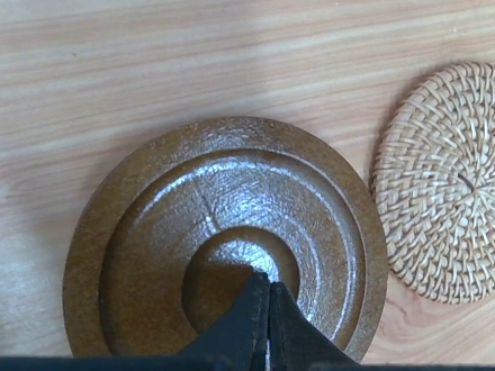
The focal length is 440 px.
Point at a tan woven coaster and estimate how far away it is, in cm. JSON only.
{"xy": [464, 166], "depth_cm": 17.9}
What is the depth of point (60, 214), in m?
0.129
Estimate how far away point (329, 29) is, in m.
0.153
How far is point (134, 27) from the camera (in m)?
0.130
